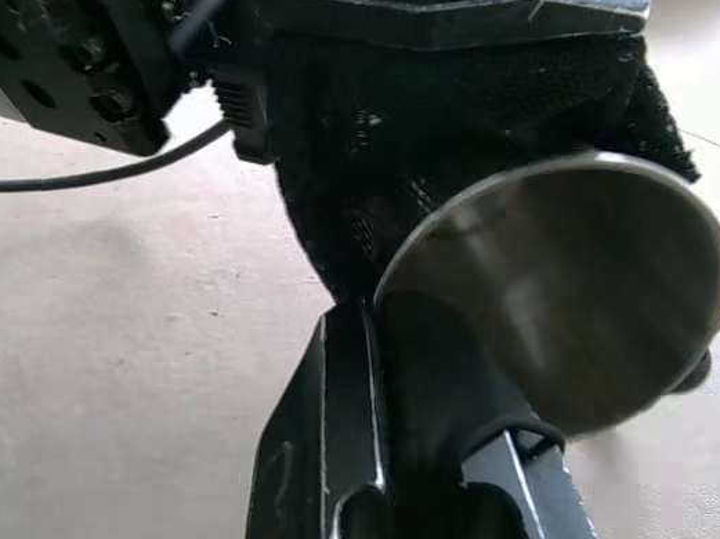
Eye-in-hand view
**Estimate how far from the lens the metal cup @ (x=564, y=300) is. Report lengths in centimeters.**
around 11.8 centimeters

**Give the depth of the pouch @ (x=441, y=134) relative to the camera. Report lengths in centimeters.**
around 8.6 centimeters

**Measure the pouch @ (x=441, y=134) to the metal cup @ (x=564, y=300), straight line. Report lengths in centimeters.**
around 5.2 centimeters

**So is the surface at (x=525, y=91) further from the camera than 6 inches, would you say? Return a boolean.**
false

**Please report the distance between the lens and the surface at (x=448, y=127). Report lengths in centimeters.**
around 8.5 centimeters

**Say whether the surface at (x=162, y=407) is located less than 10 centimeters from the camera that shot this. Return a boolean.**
false

